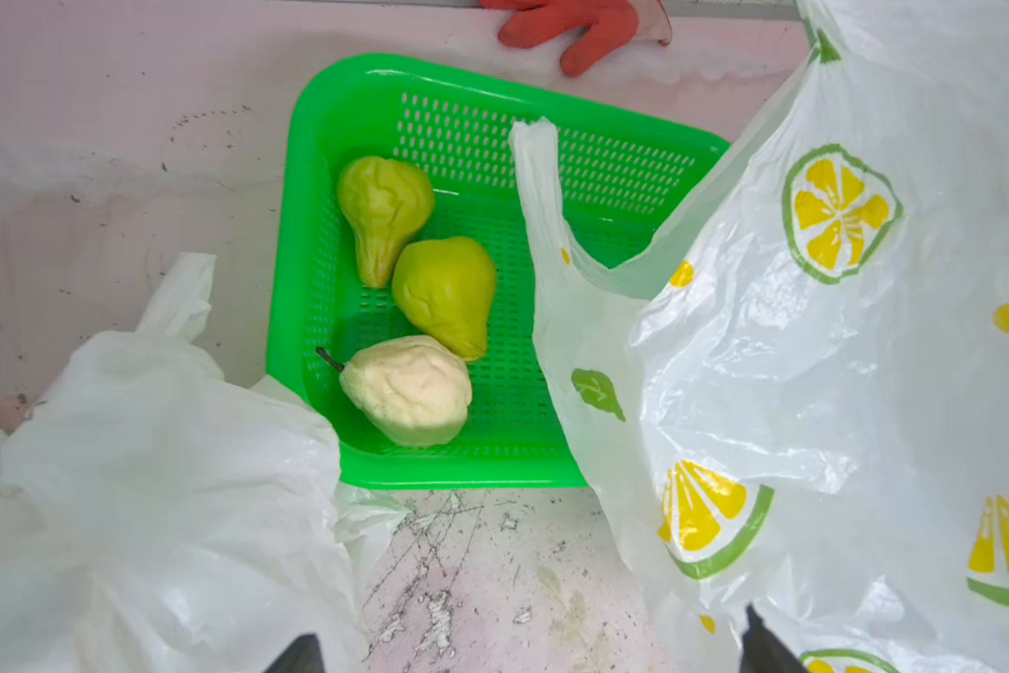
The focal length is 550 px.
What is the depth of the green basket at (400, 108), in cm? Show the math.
Physical size: about 27.0 cm
Opposite edges: (424, 487), (520, 85)
Apparent size = sqrt((520 - 424)^2 + (487 - 85)^2) = 413 px
Depth = focal length * physical size / apparent size = 550 * 27.0 / 413 = 36.0 cm
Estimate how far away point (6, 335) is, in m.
0.336
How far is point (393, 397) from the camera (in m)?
0.343
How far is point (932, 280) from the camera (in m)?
0.222
